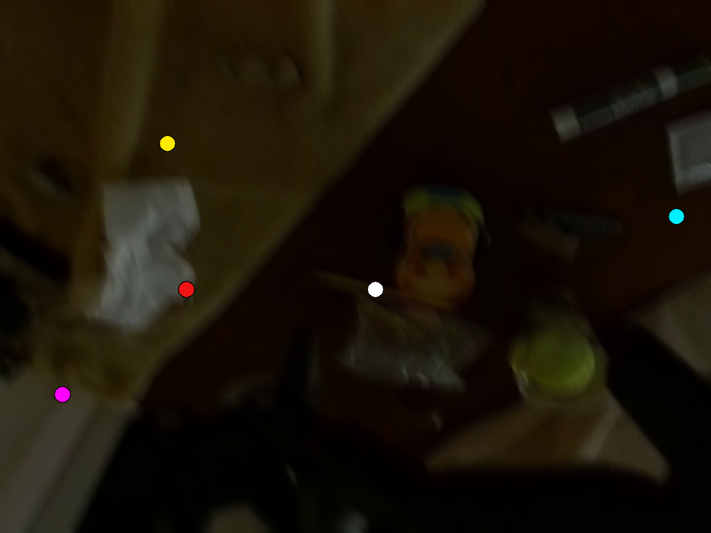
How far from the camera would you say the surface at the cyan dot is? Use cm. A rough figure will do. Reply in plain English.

Looks like 51 centimeters.

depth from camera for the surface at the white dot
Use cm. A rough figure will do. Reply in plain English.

Looks like 60 centimeters.

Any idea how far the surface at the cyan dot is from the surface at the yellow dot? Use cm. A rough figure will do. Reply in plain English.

Around 48 centimeters, point to point.

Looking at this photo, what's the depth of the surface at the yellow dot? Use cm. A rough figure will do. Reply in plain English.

I'd estimate 51 centimeters.

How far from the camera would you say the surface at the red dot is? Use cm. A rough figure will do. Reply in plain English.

It's roughly 63 centimeters from the lens.

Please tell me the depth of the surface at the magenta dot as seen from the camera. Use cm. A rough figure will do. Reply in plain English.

216 centimeters.

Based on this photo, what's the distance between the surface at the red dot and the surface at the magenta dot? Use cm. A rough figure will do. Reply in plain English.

About 187 centimeters apart.

